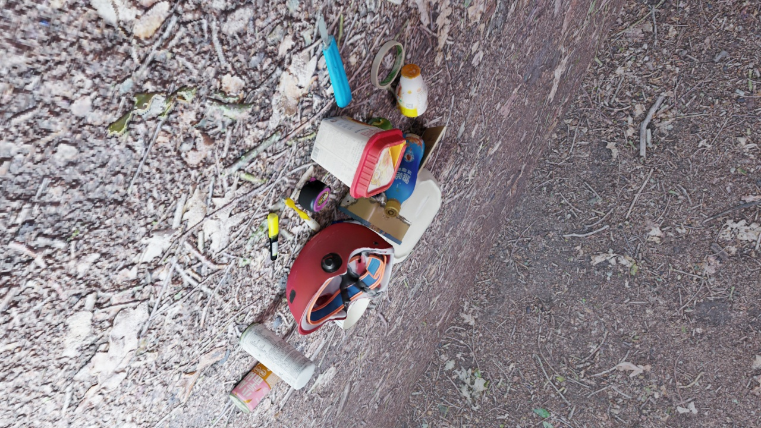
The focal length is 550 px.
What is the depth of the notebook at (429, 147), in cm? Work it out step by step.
Edges: (444, 126), (399, 203)
Physical size parallel to the image plane ~ 20.2 cm
Apparent size = sqrt((444 - 399)**2 + (203 - 126)**2) = 89 px
Depth = focal length * physical size / apparent size = 550 * 20.2 / 89 = 124.8 cm
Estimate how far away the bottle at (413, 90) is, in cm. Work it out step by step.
Edges: (411, 63), (411, 117)
Physical size parallel to the image plane ~ 10.3 cm
Apparent size = 117 - 63 = 54 px
Depth = focal length * physical size / apparent size = 550 * 10.3 / 54 = 104.9 cm
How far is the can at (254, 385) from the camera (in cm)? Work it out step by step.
Edges: (269, 369), (237, 406)
Physical size parallel to the image plane ~ 10.3 cm
Apparent size = sqrt((269 - 237)**2 + (406 - 369)**2) = 49 px
Depth = focal length * physical size / apparent size = 550 * 10.3 / 49 = 115.6 cm
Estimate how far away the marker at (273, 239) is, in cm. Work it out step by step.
Edges: (273, 212), (272, 260)
Physical size parallel to the image plane ~ 8.3 cm
Apparent size = sqrt((273 - 272)**2 + (260 - 212)**2) = 48 px
Depth = focal length * physical size / apparent size = 550 * 8.3 / 48 = 95.1 cm
